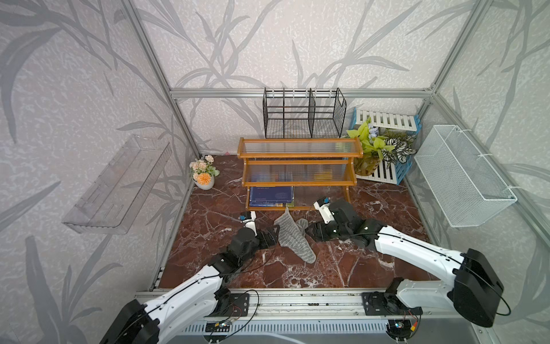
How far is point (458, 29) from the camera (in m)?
0.789
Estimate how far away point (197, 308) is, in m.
0.577
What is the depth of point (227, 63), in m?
0.884
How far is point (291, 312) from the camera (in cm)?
74.0
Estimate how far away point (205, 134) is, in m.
1.162
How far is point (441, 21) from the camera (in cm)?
77.5
